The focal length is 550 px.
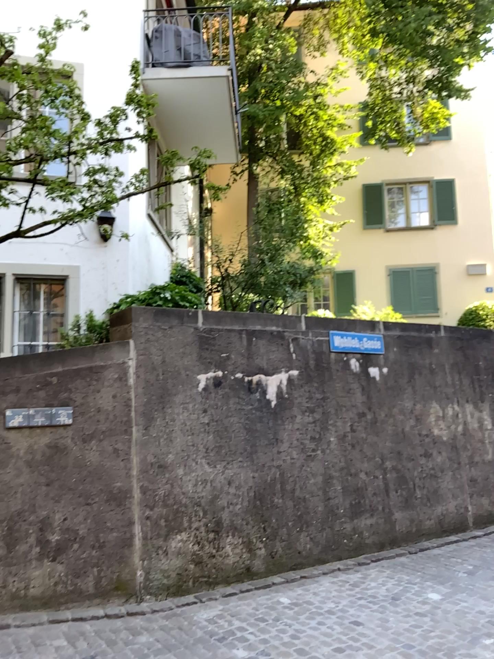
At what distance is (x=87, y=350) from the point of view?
4004 millimetres

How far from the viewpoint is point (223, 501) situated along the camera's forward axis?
4.40 metres

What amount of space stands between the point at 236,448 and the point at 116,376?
1212 millimetres

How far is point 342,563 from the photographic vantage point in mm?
4805

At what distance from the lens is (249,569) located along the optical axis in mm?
4426

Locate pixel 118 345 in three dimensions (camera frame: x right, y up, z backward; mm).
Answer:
(-974, -130, -4145)

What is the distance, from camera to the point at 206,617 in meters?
3.60

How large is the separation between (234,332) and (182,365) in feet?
2.03

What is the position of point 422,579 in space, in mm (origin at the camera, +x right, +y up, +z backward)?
(1418, -2050, -4496)

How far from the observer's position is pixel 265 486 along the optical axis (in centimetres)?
470

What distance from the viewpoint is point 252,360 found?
4.85 metres

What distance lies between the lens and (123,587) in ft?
12.5

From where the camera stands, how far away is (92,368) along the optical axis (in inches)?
157

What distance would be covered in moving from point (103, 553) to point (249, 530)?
4.09ft

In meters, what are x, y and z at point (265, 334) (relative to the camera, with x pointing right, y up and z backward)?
(0.15, -0.06, -4.95)

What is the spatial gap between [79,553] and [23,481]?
2.03ft
